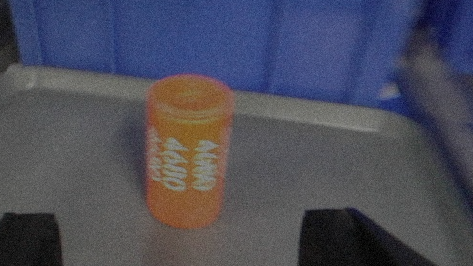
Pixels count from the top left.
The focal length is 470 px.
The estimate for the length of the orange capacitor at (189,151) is 8.9 centimetres.
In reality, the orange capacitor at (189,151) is 4.6 centimetres wide.
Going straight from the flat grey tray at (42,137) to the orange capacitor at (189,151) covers 15.0 centimetres.
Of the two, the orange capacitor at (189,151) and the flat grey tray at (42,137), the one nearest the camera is the orange capacitor.
